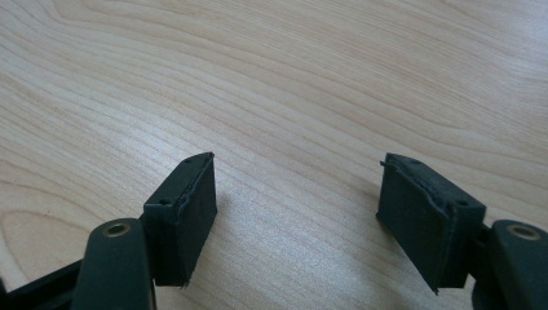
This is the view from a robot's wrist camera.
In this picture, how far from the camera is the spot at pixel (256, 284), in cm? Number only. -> 9.4
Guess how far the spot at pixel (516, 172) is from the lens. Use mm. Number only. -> 114
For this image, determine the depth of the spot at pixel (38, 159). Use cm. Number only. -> 11.7
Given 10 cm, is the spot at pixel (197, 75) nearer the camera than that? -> no
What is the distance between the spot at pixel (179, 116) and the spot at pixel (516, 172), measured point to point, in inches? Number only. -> 5.7
